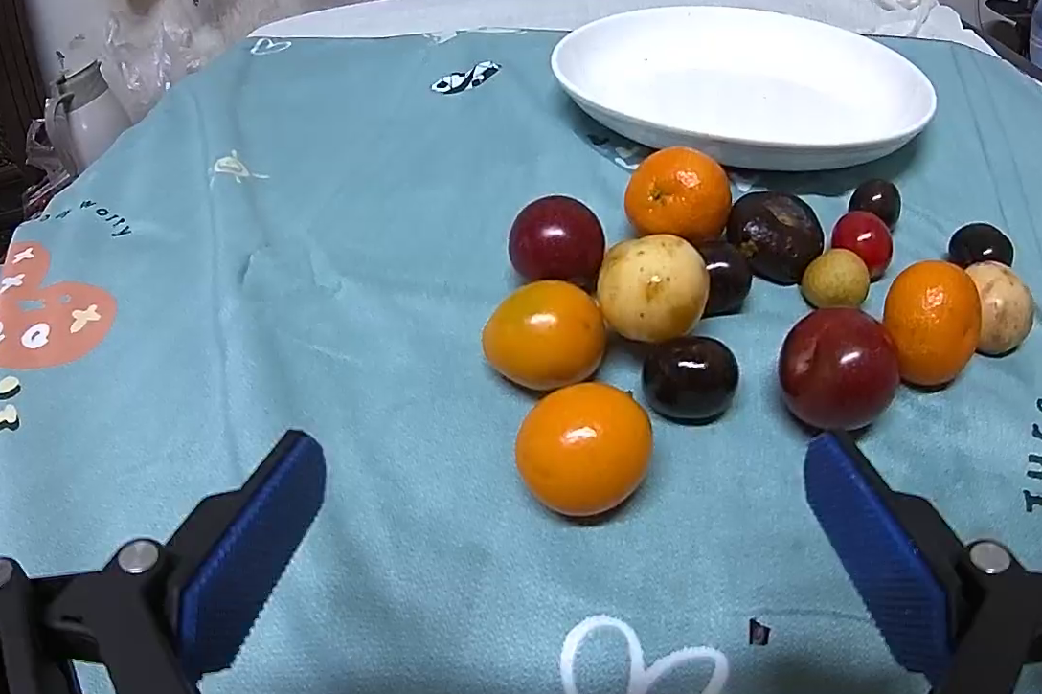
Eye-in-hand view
Input: If the dark red plum slid into the dark wrinkled fruit at (776,235), which way would the dark wrinkled fruit at (776,235) get knocked from the camera's view, right or left?
Output: right
Input: With pixel x growing to the right, is the x of the dark red plum minus the x of the dark wrinkled fruit at (776,235) negative or positive?
Output: negative
